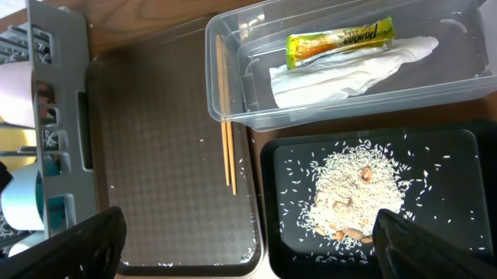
<question>distance from fingertips to the brown tray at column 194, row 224? Reply in plain English.</question>
<answer>The gap is 33.8 cm.</answer>
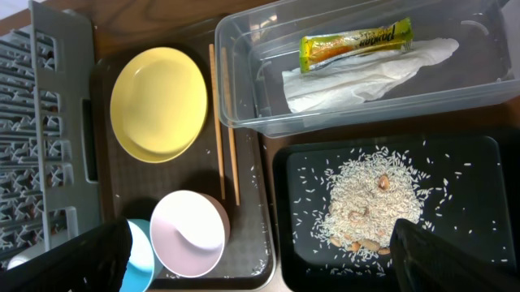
<question>distance from fingertips to the yellow plate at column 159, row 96? Reply in plain English.</question>
<answer>The gap is 39.9 cm.</answer>
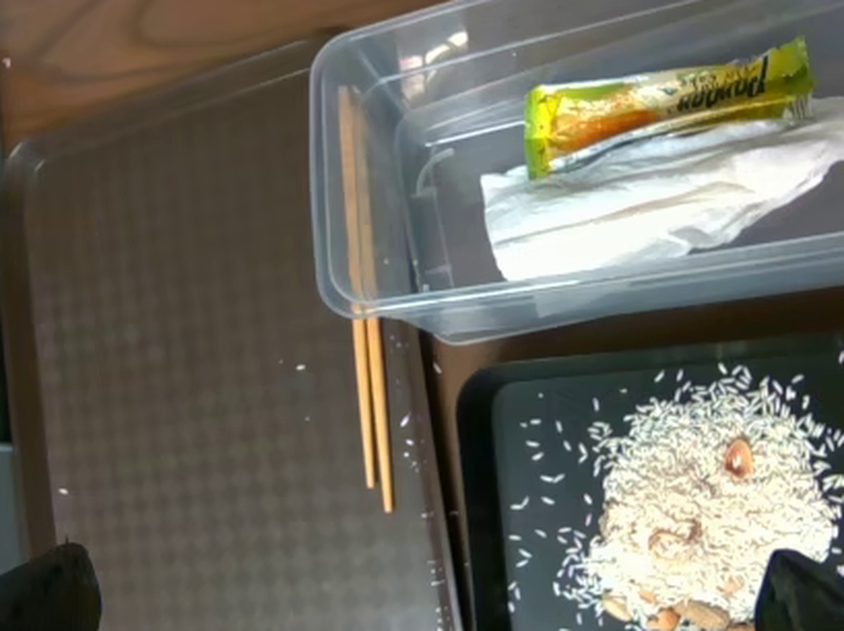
<question>distance from fingertips to the brown tray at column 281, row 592? Reply in plain English.</question>
<answer>The gap is 33.8 cm.</answer>
